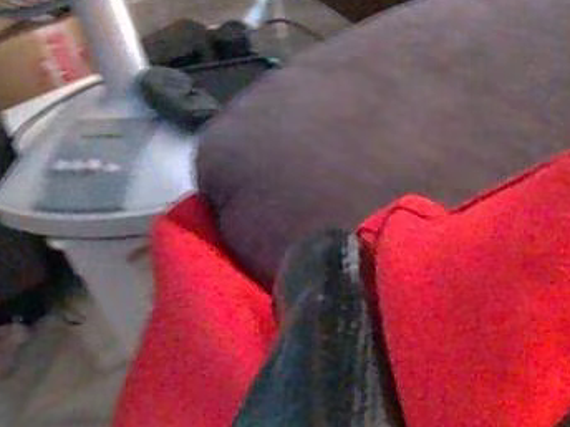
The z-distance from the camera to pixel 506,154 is 307 mm.
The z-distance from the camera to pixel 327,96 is 348 mm.
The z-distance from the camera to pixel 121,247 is 700 mm.
